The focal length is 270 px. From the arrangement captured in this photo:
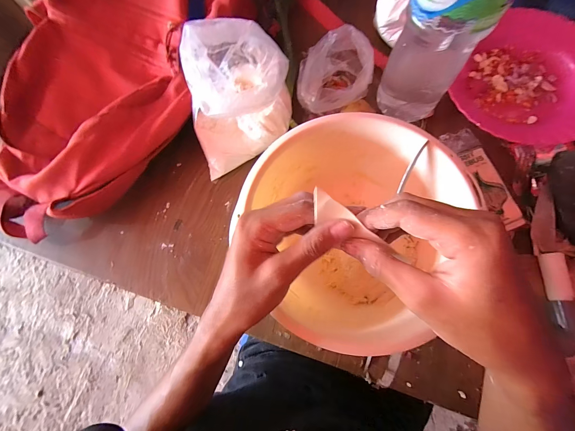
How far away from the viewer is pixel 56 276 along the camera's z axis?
1.15 meters

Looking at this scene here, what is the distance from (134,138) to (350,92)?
287mm

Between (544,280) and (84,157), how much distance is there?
1.896ft

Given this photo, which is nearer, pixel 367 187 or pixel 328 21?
pixel 367 187

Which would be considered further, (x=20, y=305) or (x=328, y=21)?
(x=20, y=305)

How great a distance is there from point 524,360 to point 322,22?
51.4cm

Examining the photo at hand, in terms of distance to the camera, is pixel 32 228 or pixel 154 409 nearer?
pixel 154 409

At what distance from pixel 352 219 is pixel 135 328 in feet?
3.96

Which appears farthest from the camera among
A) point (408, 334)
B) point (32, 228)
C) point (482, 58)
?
point (482, 58)

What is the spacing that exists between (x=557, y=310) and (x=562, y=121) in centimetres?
26.0

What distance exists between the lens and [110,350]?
1.07 m

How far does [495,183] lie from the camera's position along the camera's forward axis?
1.088 ft

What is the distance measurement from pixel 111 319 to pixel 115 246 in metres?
0.95

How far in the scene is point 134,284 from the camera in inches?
14.66

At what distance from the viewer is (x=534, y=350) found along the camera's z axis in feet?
0.48

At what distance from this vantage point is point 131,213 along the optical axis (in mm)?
399

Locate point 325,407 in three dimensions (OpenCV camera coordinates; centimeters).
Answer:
(5.7, 29.1, 40.9)

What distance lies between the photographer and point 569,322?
0.964 ft

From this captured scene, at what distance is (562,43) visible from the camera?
401mm

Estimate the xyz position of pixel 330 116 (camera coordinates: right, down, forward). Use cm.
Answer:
(4.8, -11.0, 30.2)

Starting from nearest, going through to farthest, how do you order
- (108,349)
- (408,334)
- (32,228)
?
(408,334), (32,228), (108,349)

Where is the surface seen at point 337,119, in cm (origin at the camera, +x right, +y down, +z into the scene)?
(5.6, -10.9, 30.4)

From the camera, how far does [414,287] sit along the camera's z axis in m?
0.16
